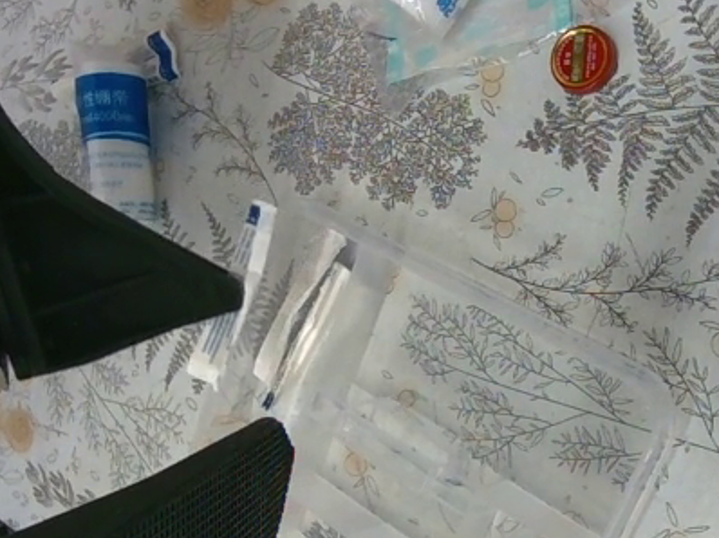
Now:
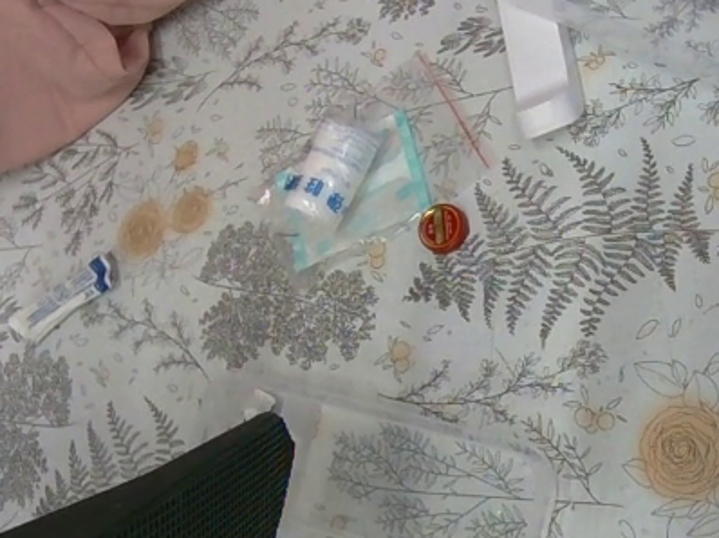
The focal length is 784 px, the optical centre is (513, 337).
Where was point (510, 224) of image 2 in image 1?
[674, 70]
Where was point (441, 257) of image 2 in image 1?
[575, 98]
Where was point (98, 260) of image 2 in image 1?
[159, 33]
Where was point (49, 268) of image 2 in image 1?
[102, 21]
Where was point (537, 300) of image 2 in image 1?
[691, 181]
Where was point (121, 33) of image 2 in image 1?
out of view
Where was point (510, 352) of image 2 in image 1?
[643, 242]
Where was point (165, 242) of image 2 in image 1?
[234, 13]
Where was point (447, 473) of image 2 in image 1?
[541, 372]
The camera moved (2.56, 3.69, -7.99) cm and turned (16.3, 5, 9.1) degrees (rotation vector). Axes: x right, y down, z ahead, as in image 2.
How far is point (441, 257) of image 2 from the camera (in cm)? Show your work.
Match in image 1: (575, 98)
Lens distortion: small
Without the rotation = (575, 98) rotated by (-16.3, -5, -9.1) degrees = (486, 326)
Shift in y = 326 - 257 = 69 px
Pixels from centre = 326 - 337 = -11 px
Depth = (focal length * move down - pixels from centre * move ahead) / shift = (784 * 3.69 - (-11) * (-7.99)) / 69 = (2892.96 - 87.89) / 69 = 2805.07 / 69 = 40.7 cm
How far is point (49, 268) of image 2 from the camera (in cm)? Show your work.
Match in image 1: (102, 21)
Lens distortion: small
Without the rotation = (102, 21) rotated by (-16.3, -5, -9.1) degrees = (11, 321)
Shift in y = 321 - 268 = 53 px
Pixels from centre = 321 - 337 = -16 px
Depth = (focal length * move down - pixels from centre * move ahead) / shift = (784 * 3.69 - (-16) * (-7.99)) / 53 = (2892.96 - 127.84) / 53 = 2765.12 / 53 = 52.2 cm
